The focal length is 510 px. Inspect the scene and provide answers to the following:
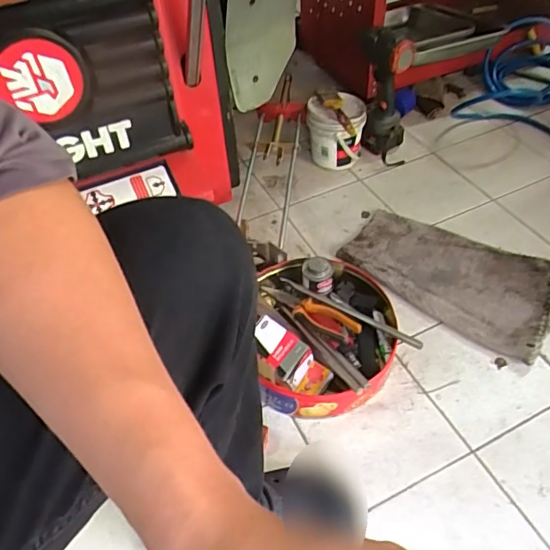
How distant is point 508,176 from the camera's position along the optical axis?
112.4 centimetres

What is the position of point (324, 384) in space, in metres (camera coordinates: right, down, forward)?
(0.074, 0.165, 0.762)

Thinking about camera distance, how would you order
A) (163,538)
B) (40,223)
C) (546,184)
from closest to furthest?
(163,538) → (40,223) → (546,184)

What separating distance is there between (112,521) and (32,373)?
53.9 cm

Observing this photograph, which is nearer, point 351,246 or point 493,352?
point 493,352

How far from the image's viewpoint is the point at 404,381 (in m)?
0.787

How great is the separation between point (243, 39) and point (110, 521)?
798 millimetres

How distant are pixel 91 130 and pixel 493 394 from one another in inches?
27.39

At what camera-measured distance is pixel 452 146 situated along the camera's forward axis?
1.212 m

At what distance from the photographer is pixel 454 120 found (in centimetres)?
126.3

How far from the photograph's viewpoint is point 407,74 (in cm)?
125.6

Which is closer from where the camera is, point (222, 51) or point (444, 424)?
point (444, 424)

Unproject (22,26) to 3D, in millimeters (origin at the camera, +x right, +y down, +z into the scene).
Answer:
(-284, -280, 571)

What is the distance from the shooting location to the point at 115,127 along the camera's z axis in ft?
2.256

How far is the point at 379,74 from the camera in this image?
107.8 centimetres

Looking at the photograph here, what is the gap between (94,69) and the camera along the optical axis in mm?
632

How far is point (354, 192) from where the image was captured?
111.0 centimetres

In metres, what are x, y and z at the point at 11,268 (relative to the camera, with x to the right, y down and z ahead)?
(-0.117, -0.003, 0.224)

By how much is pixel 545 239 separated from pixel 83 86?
86.1cm

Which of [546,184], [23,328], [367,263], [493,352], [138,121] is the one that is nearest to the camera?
[23,328]

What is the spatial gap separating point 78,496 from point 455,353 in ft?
2.142

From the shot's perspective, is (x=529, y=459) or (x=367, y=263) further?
(x=367, y=263)

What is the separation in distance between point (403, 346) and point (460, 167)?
1.781ft
